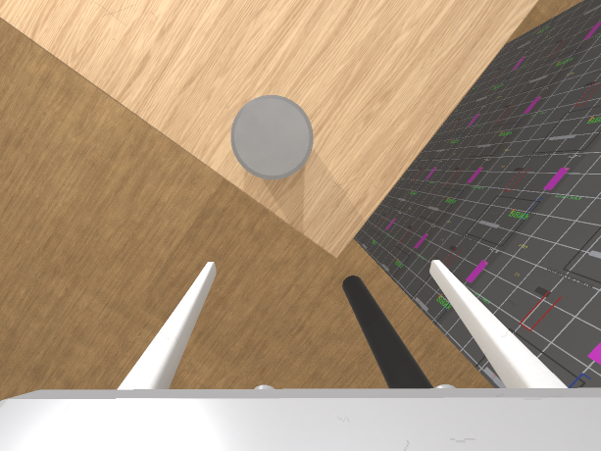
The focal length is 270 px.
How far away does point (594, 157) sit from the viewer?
1.490 feet

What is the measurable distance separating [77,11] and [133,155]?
2.732ft

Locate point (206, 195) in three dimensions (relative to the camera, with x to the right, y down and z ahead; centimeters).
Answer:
(-37.8, -12.1, 108.4)

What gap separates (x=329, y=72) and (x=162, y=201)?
0.96 meters

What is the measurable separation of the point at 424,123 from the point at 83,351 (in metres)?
1.54

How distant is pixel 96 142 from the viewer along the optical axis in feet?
3.35

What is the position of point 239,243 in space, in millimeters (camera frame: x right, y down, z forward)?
(-253, 73, 1133)

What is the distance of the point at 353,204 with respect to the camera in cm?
36.6

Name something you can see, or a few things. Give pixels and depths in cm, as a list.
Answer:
- can (272, 137): 23.7 cm

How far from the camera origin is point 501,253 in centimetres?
49.9

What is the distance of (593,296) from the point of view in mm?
350

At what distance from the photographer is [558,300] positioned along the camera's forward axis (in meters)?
0.38

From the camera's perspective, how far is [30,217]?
106.6 cm

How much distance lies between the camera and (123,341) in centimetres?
119.7

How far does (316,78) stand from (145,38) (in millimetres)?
208

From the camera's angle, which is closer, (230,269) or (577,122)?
(577,122)

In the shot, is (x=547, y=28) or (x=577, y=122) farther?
(x=547, y=28)
